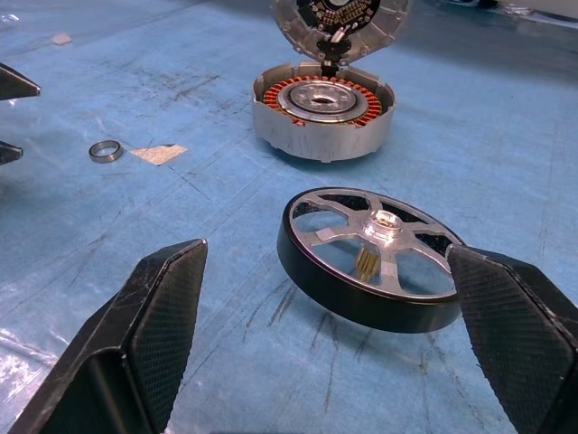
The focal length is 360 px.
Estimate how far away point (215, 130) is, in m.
0.259
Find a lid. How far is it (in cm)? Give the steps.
Position in the image: (359, 27)
Opposite edges: (283, 33), (396, 33)
Apparent size = 396 - 283 = 113 px
Physical size ≈ 7.9 cm
Depth = focal length × physical size / apparent size = 360 × 7.9 / 113 = 25.2 cm
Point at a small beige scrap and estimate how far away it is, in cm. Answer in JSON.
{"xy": [157, 155], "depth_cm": 23.5}
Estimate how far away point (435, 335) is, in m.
0.149
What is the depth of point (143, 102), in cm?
28.7
